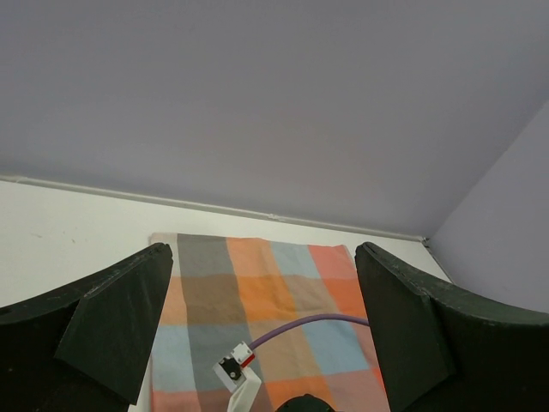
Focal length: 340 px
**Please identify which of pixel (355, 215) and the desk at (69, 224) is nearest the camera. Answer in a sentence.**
Depth-wise, of pixel (355, 215) and the desk at (69, 224), the nearer is the desk at (69, 224).

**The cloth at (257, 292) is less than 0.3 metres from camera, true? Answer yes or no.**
No.

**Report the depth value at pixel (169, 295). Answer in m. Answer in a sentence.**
The range from the camera to pixel (169, 295) is 0.556 metres.

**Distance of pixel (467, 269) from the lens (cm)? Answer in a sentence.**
From the lens, pixel (467, 269) is about 95.1 centimetres away.

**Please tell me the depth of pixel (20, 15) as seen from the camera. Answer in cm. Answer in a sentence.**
The range from the camera to pixel (20, 15) is 50.7 centimetres.

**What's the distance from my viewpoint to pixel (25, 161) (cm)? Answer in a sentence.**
Along the camera's viewing axis, pixel (25, 161) is 65.3 centimetres out.

